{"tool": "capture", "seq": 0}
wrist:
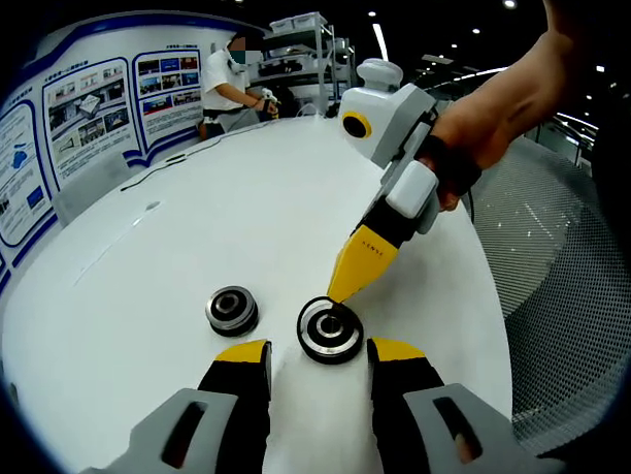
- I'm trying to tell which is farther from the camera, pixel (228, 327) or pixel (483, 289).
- pixel (483, 289)
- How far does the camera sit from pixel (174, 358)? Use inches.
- 5.1 inches
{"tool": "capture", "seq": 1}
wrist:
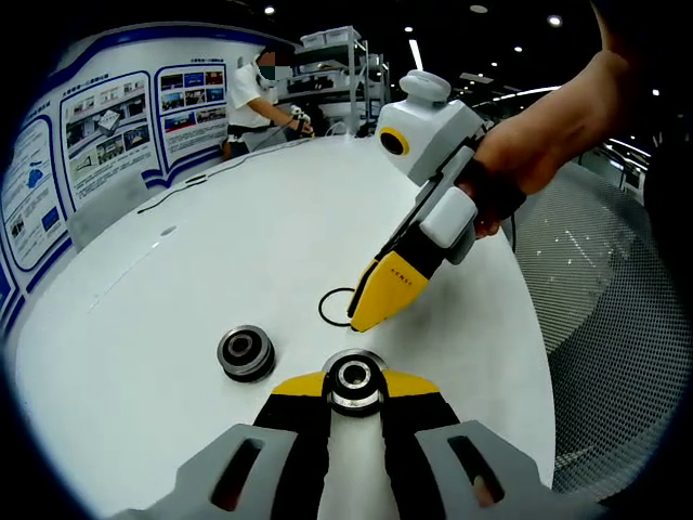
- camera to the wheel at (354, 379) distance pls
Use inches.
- 4.9 inches
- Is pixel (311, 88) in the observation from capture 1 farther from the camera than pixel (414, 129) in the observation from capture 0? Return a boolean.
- true
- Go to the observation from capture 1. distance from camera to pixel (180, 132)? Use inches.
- 59.0 inches
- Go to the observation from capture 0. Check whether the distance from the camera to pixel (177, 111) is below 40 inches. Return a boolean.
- false
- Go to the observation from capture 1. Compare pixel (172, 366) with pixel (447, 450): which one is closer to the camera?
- pixel (447, 450)
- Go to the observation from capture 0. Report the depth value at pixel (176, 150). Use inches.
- 78.4 inches
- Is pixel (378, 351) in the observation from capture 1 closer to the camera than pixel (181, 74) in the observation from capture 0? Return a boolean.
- true
